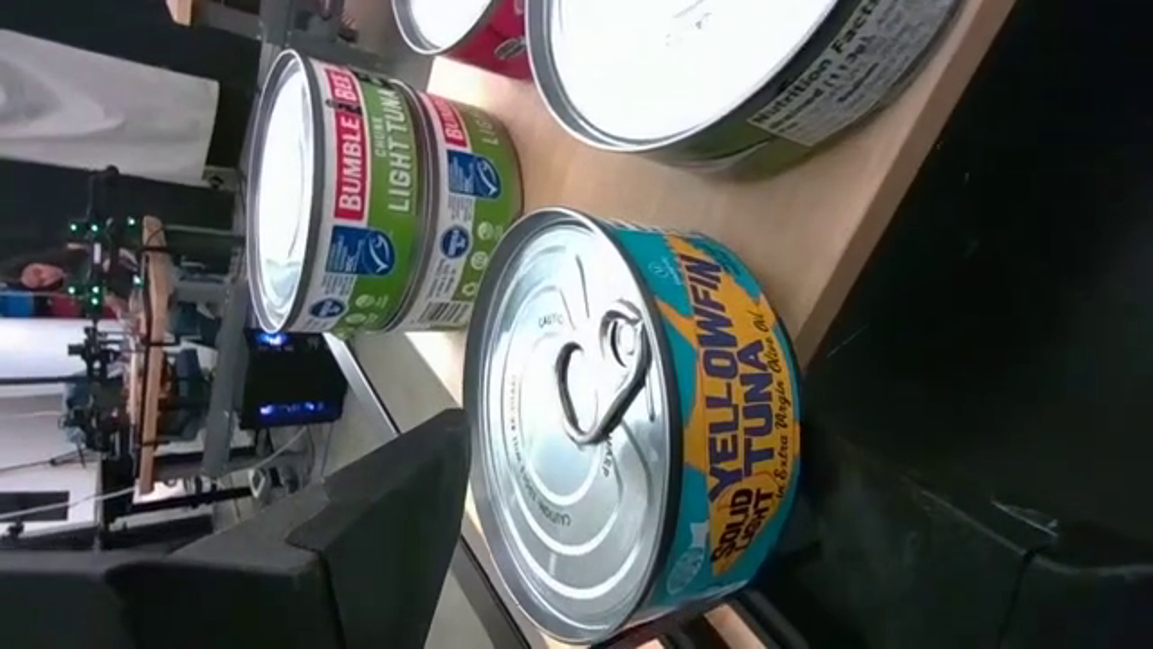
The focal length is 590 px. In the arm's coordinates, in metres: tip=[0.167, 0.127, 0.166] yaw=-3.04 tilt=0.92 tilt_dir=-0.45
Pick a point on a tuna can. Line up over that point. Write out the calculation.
Tuna can: at (382, 201)
Where the gripper would land: (635, 432)
Offset right in the picture ≈ -0.078 m
Offset up in the picture ≈ 0.058 m
Picture right, in the arm's axes = (cos(yaw), sin(yaw)) = (cos(-3.04), sin(-3.04)) = (-0.995, -0.101)
Picture up, in the arm's axes = (-sin(yaw), cos(yaw)) = (0.101, -0.995)
Move = offset right × picture right + offset up × picture up = -0.078 × (-0.995, -0.101) + 0.058 × (0.101, -0.995) = (0.083, -0.050) m
New position = tip + move = (0.167, 0.127) + (0.083, -0.050) = (0.250, 0.077) m
Length of the move = √(0.083² + (-0.050)²) = 0.097 m
Lined up before the move (within 0.02 m)? 0.097 ≥ 0.02, so no
